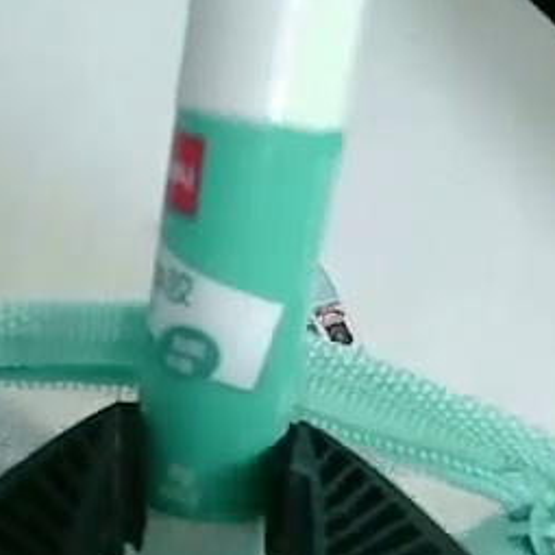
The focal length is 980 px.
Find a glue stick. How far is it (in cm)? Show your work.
Position in the image: (277, 7)
Opposite edges: (159, 242), (312, 268)
Apparent size = √((312 - 159)² + (268 - 242)²) = 155 px
Real size ≈ 2.0 cm
Distance from the camera = focal length · real size / apparent size = 980 · 2.0 / 155 = 12.6 cm
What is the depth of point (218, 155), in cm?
12.1
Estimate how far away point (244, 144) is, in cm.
12.0
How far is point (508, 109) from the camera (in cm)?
40.0
